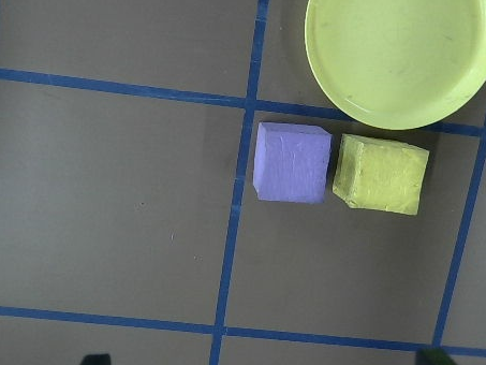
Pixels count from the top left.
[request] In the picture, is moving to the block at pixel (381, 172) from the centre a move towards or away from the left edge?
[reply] away from
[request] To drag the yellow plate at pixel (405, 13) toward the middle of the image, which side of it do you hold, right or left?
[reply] left
